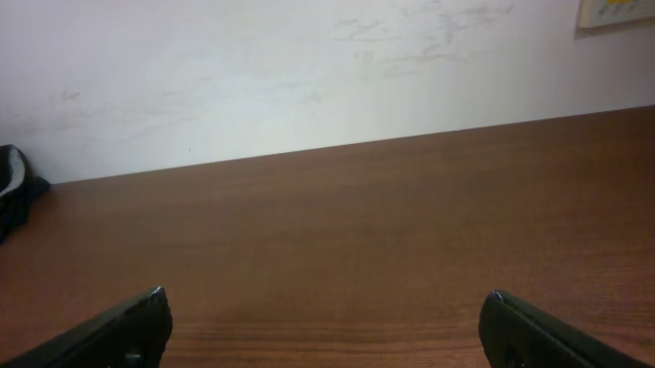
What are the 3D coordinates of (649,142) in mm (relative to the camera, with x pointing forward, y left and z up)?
(460, -444, 58)

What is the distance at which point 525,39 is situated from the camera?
53.2 cm

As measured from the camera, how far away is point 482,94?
578 millimetres

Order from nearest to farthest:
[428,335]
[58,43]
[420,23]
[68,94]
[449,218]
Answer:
[428,335] → [449,218] → [420,23] → [58,43] → [68,94]

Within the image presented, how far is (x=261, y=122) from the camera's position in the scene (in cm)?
62.6

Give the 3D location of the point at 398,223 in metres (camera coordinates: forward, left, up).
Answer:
(0.401, -0.085, -0.047)

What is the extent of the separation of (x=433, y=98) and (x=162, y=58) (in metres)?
0.481

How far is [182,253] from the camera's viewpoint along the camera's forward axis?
1.390 ft

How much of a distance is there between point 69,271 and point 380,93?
0.536m

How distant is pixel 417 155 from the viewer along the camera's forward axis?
54.5 centimetres

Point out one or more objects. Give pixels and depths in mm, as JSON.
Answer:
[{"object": "pale wall", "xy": [306, 70], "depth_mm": 577}]

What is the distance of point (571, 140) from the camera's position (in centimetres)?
50.0

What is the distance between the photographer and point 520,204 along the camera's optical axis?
0.393 m

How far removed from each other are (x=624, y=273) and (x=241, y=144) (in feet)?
1.898

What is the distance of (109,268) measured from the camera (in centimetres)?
42.3

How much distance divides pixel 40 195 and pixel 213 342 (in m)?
0.634

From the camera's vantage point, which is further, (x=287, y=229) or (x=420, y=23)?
(x=420, y=23)

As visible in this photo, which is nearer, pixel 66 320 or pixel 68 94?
pixel 66 320
